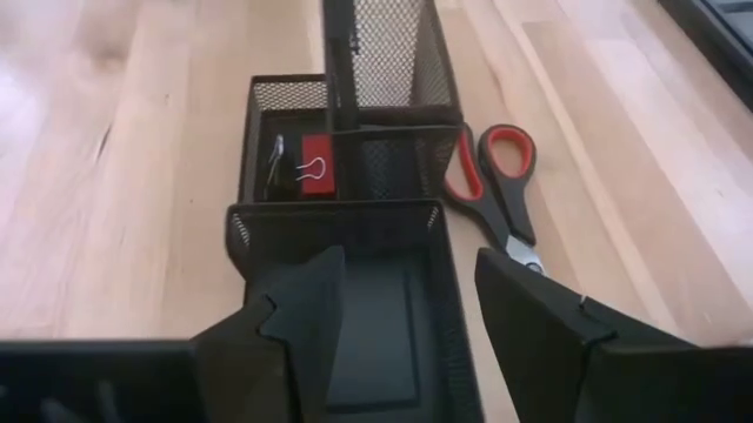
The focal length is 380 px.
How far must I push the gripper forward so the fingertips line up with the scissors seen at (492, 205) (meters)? 0.125
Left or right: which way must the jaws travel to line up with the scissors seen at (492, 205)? right
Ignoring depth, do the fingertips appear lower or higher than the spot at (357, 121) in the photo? lower
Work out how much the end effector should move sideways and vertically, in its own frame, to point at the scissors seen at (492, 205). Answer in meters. 0.061 right and 0.023 down
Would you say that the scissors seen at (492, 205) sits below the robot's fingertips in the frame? no
